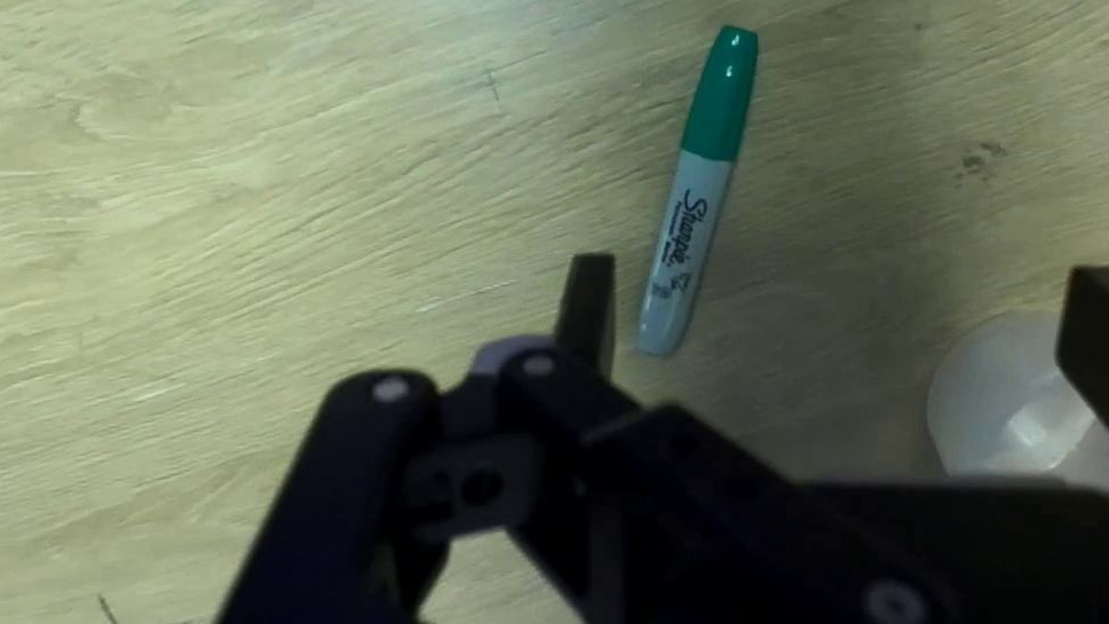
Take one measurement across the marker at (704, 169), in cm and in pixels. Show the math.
Physical span ≈ 14.2 cm
Edge pixels: (658, 355), (739, 29)
Apparent span = √((739 - 658)² + (355 - 29)²) = 336 px
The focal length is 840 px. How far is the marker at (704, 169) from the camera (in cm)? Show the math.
Depth = focal length · physical span / apparent span = 840 · 14.2 / 336 = 35.5 cm
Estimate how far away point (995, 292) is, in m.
0.385
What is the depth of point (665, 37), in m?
0.342
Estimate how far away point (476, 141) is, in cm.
34.6
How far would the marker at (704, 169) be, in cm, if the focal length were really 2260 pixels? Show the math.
Depth = focal length · physical span / apparent span = 2260 · 14.2 / 336 = 95.5 cm
